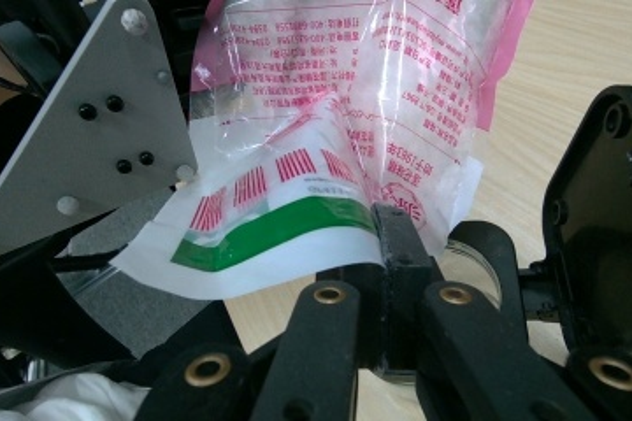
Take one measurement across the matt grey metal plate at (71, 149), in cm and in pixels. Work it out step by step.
True span ~ 3.8 cm
Edge pixels: (39, 115), (158, 188)
Apparent span = sqrt((158 - 39)**2 + (188 - 115)**2) = 140 px
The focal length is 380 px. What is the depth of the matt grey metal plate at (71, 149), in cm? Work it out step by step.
Distance = focal length * true span / apparent span = 380 * 3.8 / 140 = 10.3 cm
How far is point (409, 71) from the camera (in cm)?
14.6
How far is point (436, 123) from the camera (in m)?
0.150
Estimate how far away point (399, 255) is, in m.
0.086
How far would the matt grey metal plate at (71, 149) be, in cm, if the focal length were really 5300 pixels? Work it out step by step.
Distance = focal length * true span / apparent span = 5300 * 3.8 / 140 = 143.9 cm
